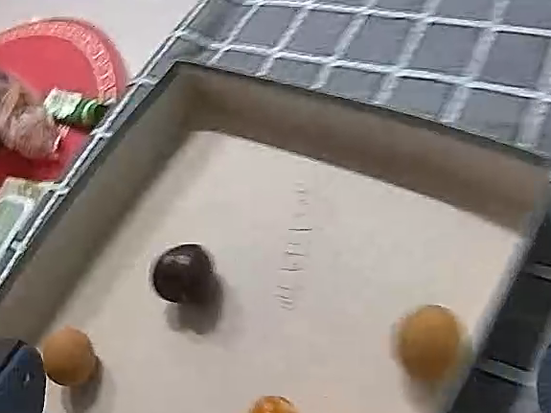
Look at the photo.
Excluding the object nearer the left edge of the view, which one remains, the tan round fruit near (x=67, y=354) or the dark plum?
the dark plum
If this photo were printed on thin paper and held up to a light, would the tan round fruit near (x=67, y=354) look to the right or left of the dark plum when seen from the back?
right
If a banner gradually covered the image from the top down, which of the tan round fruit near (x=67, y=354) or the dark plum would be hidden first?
the dark plum
